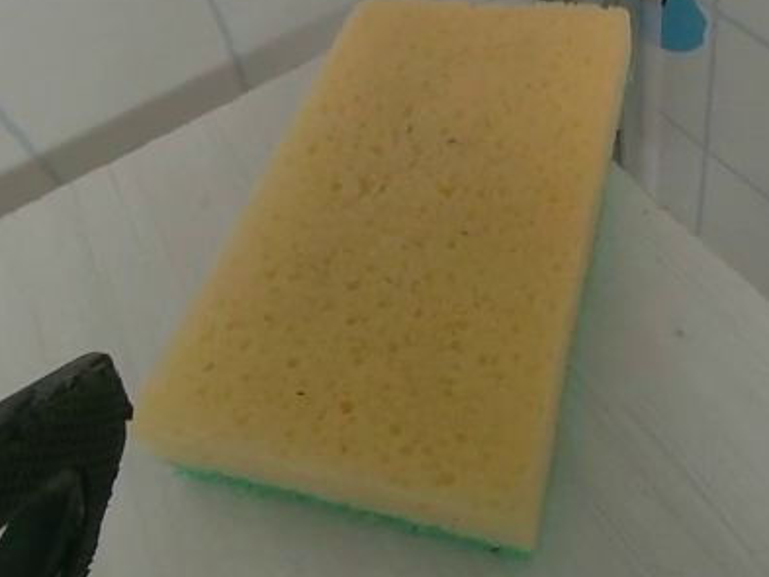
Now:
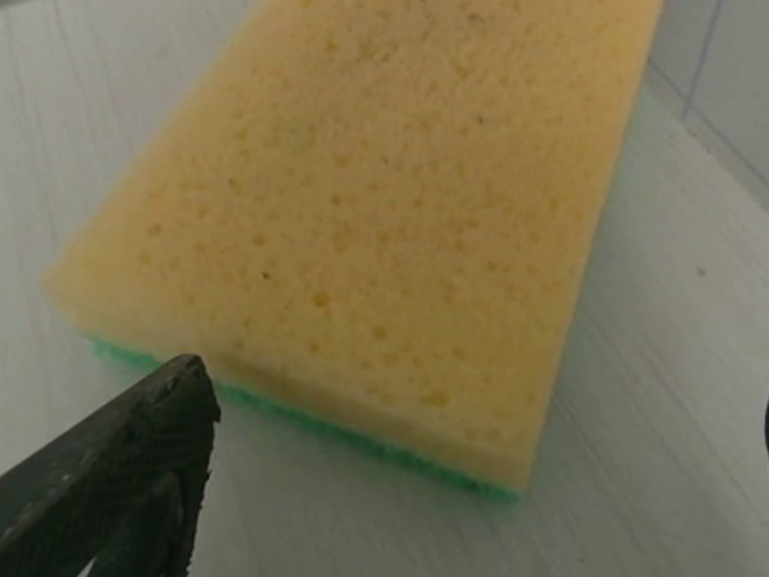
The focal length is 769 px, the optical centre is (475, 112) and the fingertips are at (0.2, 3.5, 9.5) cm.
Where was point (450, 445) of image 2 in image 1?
[464, 517]
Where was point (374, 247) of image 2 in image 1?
[385, 356]
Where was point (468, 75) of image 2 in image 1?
[451, 194]
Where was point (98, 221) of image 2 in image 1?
[163, 366]
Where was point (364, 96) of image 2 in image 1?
[367, 226]
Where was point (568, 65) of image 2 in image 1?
[535, 172]
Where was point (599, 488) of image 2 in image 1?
[605, 539]
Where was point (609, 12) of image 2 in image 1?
[567, 118]
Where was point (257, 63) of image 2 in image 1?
[277, 210]
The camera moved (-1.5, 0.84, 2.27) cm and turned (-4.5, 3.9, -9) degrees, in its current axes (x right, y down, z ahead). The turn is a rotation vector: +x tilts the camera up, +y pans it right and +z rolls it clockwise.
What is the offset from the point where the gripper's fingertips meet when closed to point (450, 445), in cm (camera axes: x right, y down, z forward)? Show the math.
Match in image 1: (464, 517)
Lens distortion: small
Corrected for the turn = (464, 517) rotated by (4.5, -3.9, 9) degrees = (356, 435)
Shift in x = 356 − 450 = -94 px
Pixels from centre = 356 − 475 = -119 px
Depth = (focal length × move right − pixels from centre × move ahead) / shift = (769 × (-1.5) − (-119) × 2.27) / (-94) = (-1153.5 − (-270.13)) / (-94) = -883.37 / (-94) = 9.4 cm
Right of the camera = (x − centre x) × depth / focal length = (450 − 475) × 9.4 / 769 = -0.3 cm
Down from the camera = (y − centre y) × depth / focal length = (445 − 112) × 9.4 / 769 = 4.1 cm
From the fingertips = (right, down, depth) − fingertips = (-0.3, 4.1, 9.4) − (0.2, 3.5, 9.5) = (-0.5, 0.6, -0.1) cm
Between the fingers? yes
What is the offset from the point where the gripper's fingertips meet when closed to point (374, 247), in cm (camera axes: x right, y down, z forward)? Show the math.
Match in image 1: (385, 356)
Lens distortion: small
Corrected for the turn = (385, 356) rotated by (4.5, -3.9, 9) degrees = (302, 273)
Shift in x = 302 − 374 = -72 px
Pixels from centre = 302 − 475 = -173 px
Depth = (focal length × move right − pixels from centre × move ahead) / shift = (769 × (-1.5) − (-173) × 2.27) / (-72) = (-1153.5 − (-392.71)) / (-72) = -760.79 / (-72) = 10.6 cm
Right of the camera = (x − centre x) × depth / focal length = (374 − 475) × 10.6 / 769 = -1.4 cm
Down from the camera = (y − centre y) × depth / focal length = (247 − 112) × 10.6 / 769 = 1.9 cm
From the fingertips = (right, down, depth) − fingertips = (-1.4, 1.9, 10.6) − (0.2, 3.5, 9.5) = (-1.6, -1.6, 1.1) cm
Between the fingers? no
